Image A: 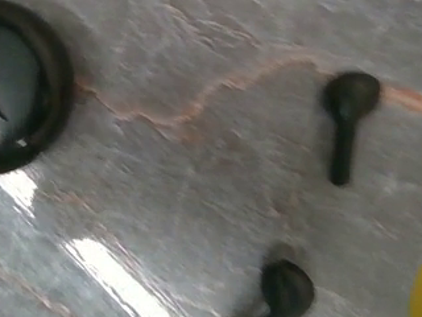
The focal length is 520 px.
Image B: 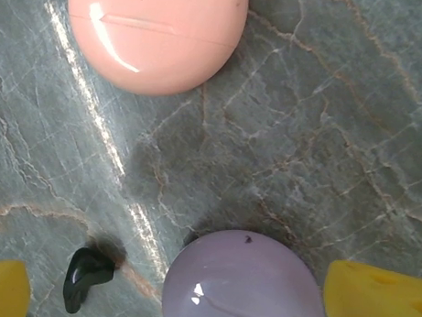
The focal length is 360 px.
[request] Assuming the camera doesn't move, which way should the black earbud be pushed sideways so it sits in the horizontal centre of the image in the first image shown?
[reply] Left
